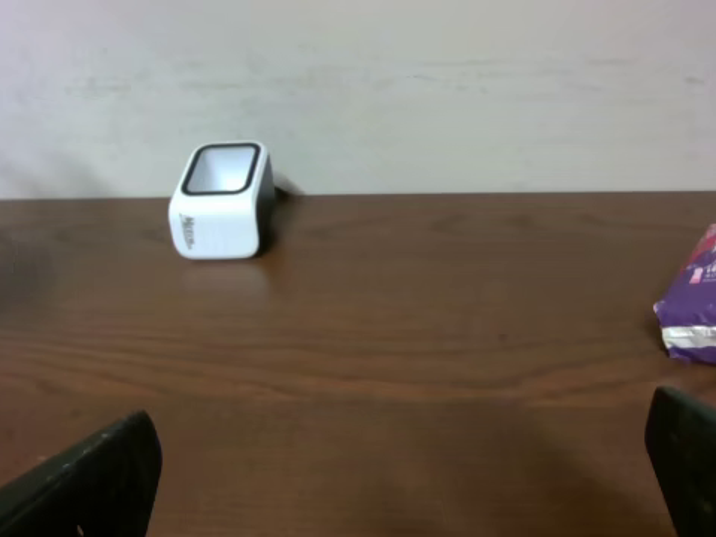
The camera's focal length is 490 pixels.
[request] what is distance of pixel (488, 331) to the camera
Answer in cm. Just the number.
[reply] 37.6
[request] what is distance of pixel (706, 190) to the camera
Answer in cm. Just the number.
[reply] 55.5
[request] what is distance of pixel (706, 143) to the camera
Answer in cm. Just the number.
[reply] 52.7
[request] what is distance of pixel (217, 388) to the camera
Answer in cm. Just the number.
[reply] 34.9
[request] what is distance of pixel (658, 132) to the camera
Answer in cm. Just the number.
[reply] 52.7
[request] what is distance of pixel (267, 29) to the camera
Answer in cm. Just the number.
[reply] 53.2
